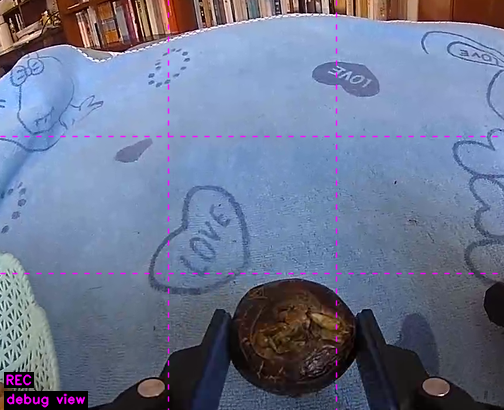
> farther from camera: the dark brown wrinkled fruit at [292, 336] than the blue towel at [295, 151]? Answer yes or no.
No.
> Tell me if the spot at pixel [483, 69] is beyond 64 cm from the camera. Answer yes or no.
No.
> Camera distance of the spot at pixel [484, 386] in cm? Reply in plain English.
From the viewpoint of this photo, the spot at pixel [484, 386] is 11.8 cm away.
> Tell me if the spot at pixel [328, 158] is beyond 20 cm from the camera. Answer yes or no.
Yes.
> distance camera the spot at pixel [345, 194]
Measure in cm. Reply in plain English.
The spot at pixel [345, 194] is at a depth of 21.7 cm.
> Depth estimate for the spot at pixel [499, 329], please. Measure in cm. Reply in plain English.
The spot at pixel [499, 329] appears at a camera distance of 13.6 cm.
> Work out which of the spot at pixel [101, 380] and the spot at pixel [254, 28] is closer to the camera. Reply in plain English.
When the spot at pixel [101, 380] and the spot at pixel [254, 28] are compared by distance to the camera, the closer is the spot at pixel [101, 380].
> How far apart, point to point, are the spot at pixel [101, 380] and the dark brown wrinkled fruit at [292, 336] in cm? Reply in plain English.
The dark brown wrinkled fruit at [292, 336] lies at a distance from the spot at pixel [101, 380] of about 10.9 cm.
